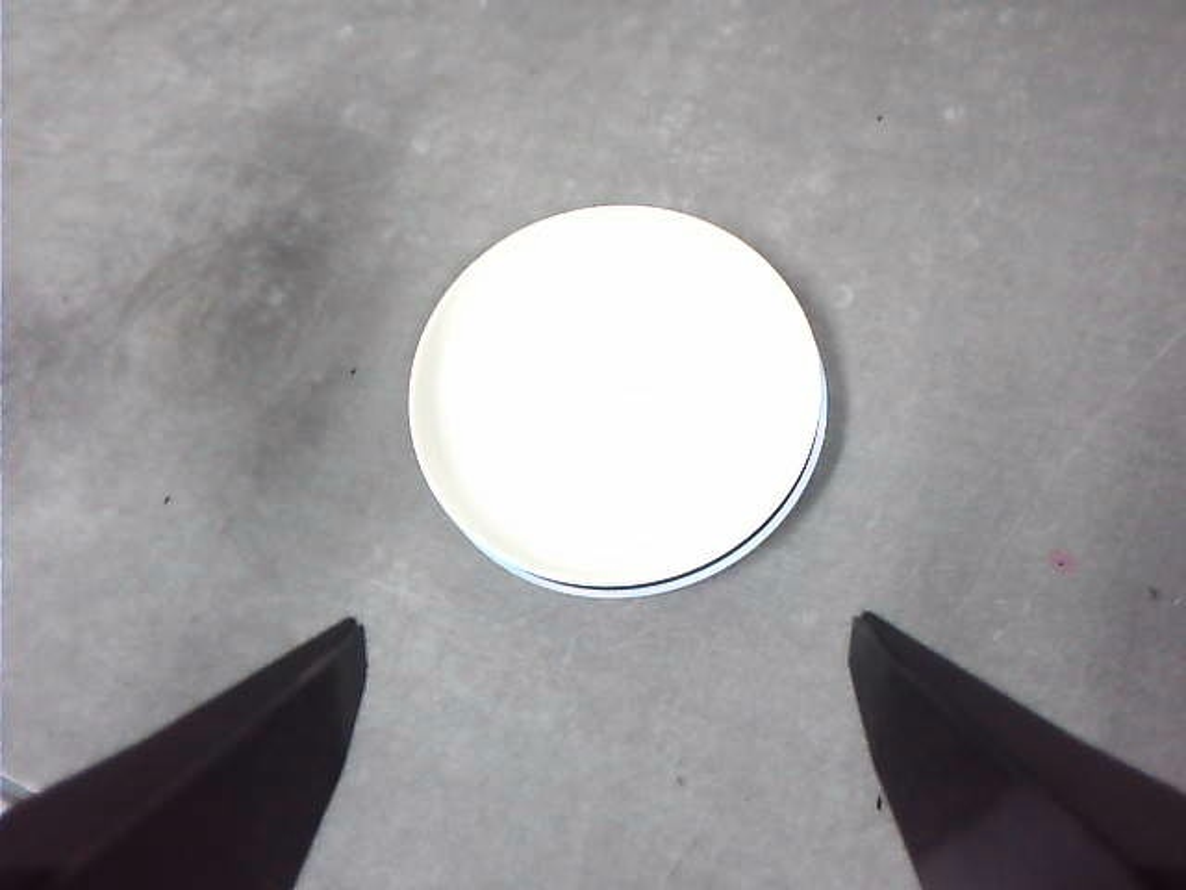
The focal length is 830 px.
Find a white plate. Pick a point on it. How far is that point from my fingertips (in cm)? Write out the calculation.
Where the fingertips would meet: at (614, 643), depth ≈ 12.3 cm
White plate: at (619, 394), depth ≈ 44.3 cm
Forward = object depth − fingertip depth = 44.3 − 12.3 = 32.0 cm
Right of the fingertips ≈ 0.5 cm
Down from the fingertips ≈ -5.5 cm
Straight-line distance = √(forward² + right² + down²) = √(32.0² + 0.5² + (-5.5)²) = 32.5 cm
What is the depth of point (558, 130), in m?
0.535
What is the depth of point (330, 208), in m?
0.534
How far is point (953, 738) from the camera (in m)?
0.092
